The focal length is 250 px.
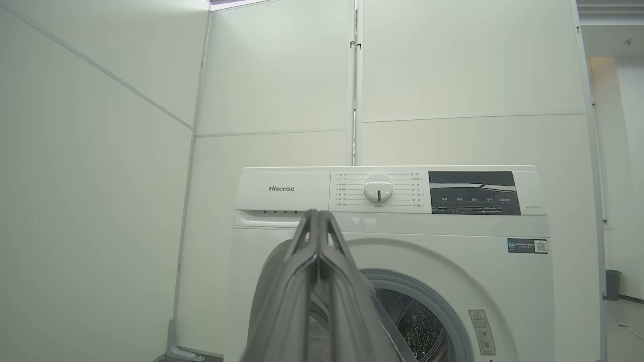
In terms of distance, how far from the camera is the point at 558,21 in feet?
2.662

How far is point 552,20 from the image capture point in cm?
81.3

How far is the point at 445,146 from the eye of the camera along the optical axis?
84.7 cm
